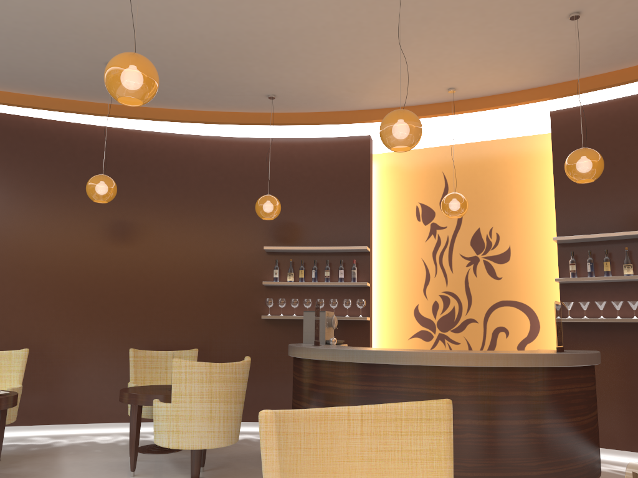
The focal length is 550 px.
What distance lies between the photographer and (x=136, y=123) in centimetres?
724

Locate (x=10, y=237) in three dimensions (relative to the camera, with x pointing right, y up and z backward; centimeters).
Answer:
(-367, 2, -658)

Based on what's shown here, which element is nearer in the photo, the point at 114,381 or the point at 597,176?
the point at 597,176

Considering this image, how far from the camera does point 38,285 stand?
662cm

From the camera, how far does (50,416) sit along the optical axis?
21.2 feet

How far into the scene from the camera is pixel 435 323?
734cm

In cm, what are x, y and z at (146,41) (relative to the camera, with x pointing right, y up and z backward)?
(-169, 193, -539)

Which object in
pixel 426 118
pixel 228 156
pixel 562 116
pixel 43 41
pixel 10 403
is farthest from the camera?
pixel 228 156

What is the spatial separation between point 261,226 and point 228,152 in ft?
3.60

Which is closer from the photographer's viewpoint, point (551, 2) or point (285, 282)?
point (551, 2)

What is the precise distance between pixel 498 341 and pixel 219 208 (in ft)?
13.0

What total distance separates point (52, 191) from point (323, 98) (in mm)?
3527

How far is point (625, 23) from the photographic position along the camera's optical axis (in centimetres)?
494

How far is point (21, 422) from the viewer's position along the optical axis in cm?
634

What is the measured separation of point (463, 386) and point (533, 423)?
591 mm

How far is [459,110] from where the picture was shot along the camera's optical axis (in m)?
6.62

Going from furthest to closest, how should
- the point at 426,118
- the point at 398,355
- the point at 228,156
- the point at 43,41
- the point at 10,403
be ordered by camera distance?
the point at 228,156
the point at 426,118
the point at 43,41
the point at 10,403
the point at 398,355

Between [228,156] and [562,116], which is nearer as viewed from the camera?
[562,116]

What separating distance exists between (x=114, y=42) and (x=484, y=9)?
3.49 m

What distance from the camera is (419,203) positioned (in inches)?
303

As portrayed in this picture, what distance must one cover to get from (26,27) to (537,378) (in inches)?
214

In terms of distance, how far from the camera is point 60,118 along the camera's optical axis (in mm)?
7110

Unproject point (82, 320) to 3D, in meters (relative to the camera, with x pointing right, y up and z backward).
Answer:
(-2.87, -0.99, -6.72)
